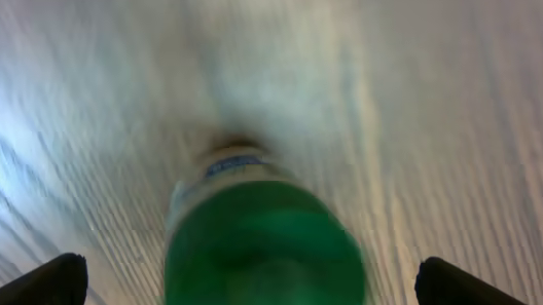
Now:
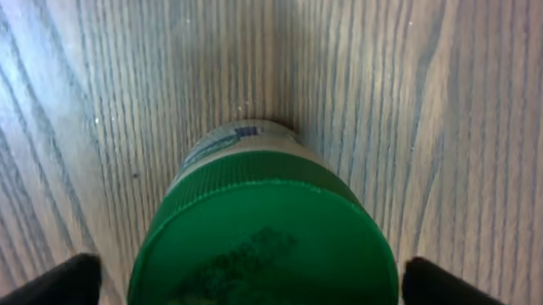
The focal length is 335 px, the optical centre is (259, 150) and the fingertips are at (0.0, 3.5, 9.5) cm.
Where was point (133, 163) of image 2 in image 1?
[134, 249]
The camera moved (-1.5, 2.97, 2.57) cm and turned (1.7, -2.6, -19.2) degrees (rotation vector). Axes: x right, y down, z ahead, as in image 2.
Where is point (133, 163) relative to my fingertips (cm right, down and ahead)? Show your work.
Same point in image 1: (134, 249)
Lens distortion: small
With the camera's turn undone = (134, 249) rotated by (-1.7, 2.6, 19.2) degrees = (123, 214)
Parallax in y = 214 - 163 = 51 px
Pixels from centre = 214 - 150 = 64 px
Depth = (focal length × move down - pixels from centre × move ahead) / parallax = (335 × 2.97 - 64 × 2.57) / 51 = (994.95 - 164.48) / 51 = 830.47 / 51 = 16.3 cm
Right of the camera = (x - centre x) × depth / focal length = (133 - 259) × 16.3 / 335 = -6.1 cm
Down from the camera = (y - centre y) × depth / focal length = (163 - 150) × 16.3 / 335 = 0.6 cm
From the fingertips = (right, down, depth) - fingertips = (-6.1, 0.6, 16.3) - (0.0, 3.5, 9.5) = (-6.1, -2.9, 6.8) cm
Would closing now pinch that exact spot? no
